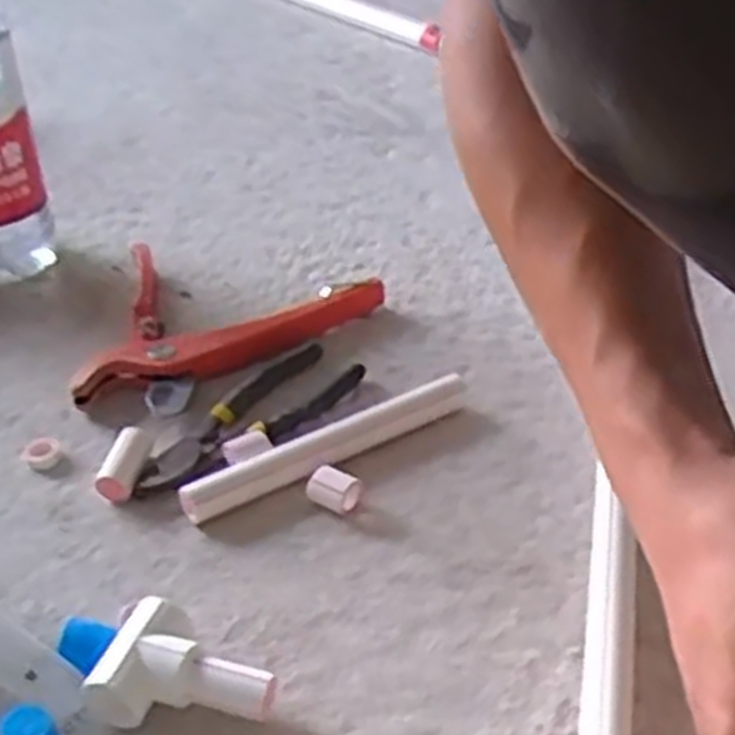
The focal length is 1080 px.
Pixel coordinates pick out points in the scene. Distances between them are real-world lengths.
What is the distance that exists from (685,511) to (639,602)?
0.14 m

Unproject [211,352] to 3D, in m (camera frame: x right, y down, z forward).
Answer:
(-0.099, -0.009, 0.682)

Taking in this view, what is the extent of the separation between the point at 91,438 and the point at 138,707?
21.9 cm

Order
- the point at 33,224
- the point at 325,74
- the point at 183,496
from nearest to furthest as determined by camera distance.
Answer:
the point at 183,496 < the point at 33,224 < the point at 325,74

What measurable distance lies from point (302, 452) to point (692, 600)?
10.81 inches

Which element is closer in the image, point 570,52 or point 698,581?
point 570,52

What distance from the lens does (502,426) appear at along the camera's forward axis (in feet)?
2.08

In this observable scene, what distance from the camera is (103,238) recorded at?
2.773 ft

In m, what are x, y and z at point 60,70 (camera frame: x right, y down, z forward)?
(-0.325, -0.313, 1.142)

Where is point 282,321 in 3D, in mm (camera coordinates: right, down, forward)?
(-56, -31, 720)

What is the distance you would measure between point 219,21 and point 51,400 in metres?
0.77

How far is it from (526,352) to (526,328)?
2.8 cm

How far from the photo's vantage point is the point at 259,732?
0.46 metres

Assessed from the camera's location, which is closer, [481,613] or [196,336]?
[481,613]

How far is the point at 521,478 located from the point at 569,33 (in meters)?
0.40

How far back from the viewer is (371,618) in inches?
20.22

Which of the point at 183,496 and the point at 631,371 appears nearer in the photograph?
the point at 631,371

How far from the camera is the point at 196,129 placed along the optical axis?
40.30 inches

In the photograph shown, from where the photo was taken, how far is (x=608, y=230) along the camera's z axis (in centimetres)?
40.7

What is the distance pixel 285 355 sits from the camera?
2.247 ft

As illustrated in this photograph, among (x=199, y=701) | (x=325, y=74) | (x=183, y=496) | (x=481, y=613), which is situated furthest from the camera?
(x=325, y=74)

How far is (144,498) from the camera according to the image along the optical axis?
581 millimetres

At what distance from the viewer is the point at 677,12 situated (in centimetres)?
20.6
